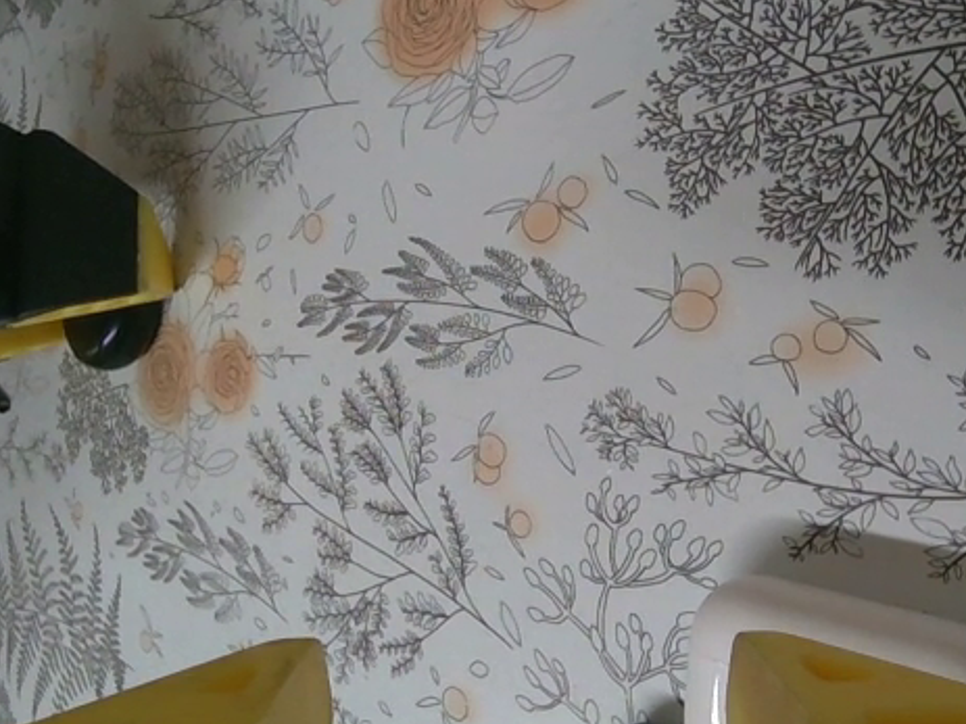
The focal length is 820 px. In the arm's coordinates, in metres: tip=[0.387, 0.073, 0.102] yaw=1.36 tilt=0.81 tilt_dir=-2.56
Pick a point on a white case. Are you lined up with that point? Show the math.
White case: at (848, 616)
Where the gripper would land if lowered straight down: (772, 573)
Offset right in the picture ≈ 0.016 m
Offset up in the picture ≈ -0.006 m
Picture right, in the arm's axes = (cos(yaw), sin(yaw)) = (cos(1.36), sin(1.36)) = (0.209, 0.978)
Picture up, in the arm's axes = (-sin(yaw), cos(yaw)) = (-0.978, 0.209)
Move = offset right * picture right + offset up * picture up = 0.016 * (0.209, 0.978) + (-0.006) * (-0.978, 0.209) = (0.009, 0.014) m
New position = tip + move = (0.387, 0.073) + (0.009, 0.014) = (0.396, 0.087) m
Distance to move = sqrt(0.009^2 + 0.014^2) = 0.017 m
Lined up (within 0.02 m)? 0.017 < 0.02, so yes
